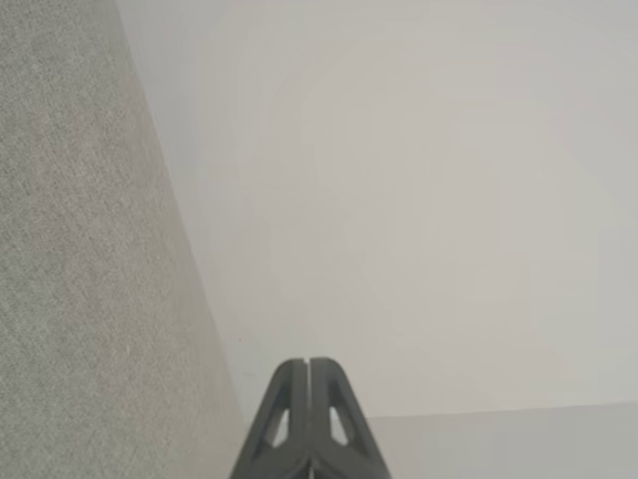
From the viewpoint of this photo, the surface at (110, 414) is 9.8 inches away.
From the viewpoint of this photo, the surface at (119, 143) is 11.9 inches away.
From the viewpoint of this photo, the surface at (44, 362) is 8.2 inches away.
